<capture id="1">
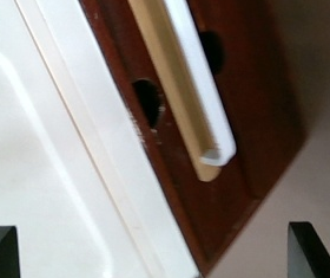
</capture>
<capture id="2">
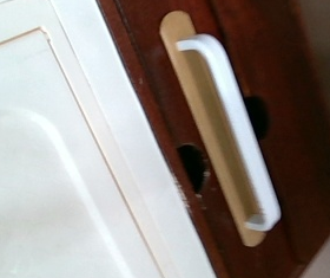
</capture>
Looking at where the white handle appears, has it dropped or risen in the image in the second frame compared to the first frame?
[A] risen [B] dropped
[B] dropped
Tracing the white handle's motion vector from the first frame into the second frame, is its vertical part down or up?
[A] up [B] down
[B] down
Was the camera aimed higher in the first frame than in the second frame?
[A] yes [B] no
[B] no
